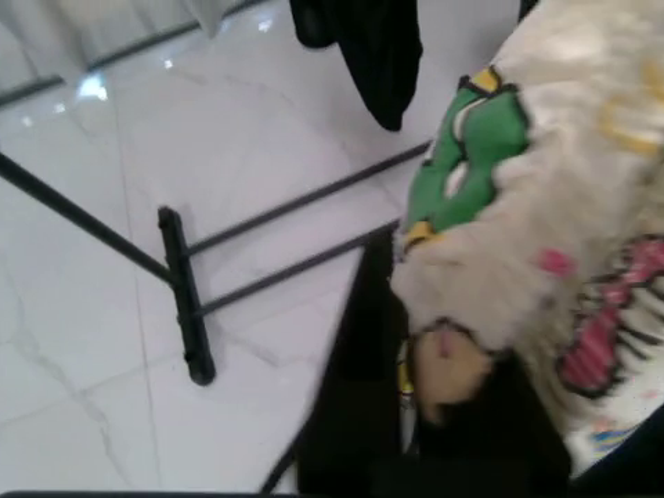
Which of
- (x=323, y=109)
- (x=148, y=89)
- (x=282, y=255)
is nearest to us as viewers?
(x=282, y=255)

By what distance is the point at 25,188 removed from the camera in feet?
1.934

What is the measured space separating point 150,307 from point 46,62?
790 mm

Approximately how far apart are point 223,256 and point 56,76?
0.793m

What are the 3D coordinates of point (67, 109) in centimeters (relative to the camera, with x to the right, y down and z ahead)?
(-72.8, -38.5, 129.1)

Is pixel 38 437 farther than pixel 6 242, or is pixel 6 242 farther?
pixel 6 242

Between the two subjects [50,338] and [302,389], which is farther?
[50,338]

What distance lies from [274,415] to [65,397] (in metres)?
0.426

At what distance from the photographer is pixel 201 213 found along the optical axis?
1016 millimetres

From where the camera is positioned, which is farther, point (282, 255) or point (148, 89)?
point (148, 89)

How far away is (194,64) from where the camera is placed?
4.101 ft

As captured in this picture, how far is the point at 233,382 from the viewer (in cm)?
82.6

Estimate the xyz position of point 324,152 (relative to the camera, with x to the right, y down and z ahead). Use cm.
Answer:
(-1.5, -21.5, 101.1)

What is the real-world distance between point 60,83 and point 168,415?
1.006m

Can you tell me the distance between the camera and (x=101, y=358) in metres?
0.912

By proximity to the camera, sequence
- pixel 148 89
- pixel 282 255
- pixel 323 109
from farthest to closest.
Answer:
pixel 148 89
pixel 323 109
pixel 282 255

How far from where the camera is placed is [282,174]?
1010mm

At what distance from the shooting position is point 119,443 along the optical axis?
82.8 centimetres

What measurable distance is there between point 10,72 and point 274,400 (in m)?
1.172

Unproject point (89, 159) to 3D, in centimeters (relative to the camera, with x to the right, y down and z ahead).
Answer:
(-61.2, -22.6, 118.2)

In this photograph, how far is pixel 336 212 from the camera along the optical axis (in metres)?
0.933

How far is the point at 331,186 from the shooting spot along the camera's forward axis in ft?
3.154

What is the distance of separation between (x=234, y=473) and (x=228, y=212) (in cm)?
51.8
